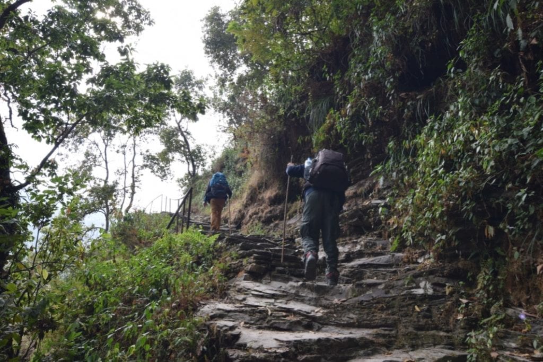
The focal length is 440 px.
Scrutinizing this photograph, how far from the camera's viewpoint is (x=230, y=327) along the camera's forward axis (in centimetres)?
520

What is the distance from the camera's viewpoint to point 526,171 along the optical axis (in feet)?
16.4

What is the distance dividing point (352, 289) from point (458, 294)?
1317 millimetres

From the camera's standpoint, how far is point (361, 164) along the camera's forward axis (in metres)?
9.79

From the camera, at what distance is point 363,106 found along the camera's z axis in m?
9.27

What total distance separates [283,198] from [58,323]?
316 inches

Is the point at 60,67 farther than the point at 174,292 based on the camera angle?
Yes

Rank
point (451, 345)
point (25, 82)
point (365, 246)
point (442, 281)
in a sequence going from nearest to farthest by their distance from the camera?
point (451, 345), point (442, 281), point (365, 246), point (25, 82)

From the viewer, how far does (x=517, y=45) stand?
5.99m

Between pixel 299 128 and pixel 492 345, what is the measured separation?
8.56 m

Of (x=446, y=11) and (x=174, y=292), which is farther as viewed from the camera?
(x=446, y=11)

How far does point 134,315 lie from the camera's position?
618cm

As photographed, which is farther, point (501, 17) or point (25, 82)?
point (25, 82)

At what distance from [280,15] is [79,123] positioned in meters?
5.48

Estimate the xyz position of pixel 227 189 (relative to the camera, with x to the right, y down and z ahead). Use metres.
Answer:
(-1.10, 0.21, 10.93)

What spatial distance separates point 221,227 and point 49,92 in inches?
243

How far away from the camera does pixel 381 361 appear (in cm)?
425

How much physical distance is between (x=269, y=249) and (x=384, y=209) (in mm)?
2182

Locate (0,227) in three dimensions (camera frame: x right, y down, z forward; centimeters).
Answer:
(-230, 40, 373)

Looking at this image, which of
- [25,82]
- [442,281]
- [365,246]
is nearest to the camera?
[442,281]

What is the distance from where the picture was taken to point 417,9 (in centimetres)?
808

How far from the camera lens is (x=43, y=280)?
14.8 feet

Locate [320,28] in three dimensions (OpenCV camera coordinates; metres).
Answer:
(1.21, -3.81, 11.00)
